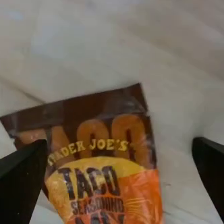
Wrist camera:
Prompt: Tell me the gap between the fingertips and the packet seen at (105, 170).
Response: 1.5 cm

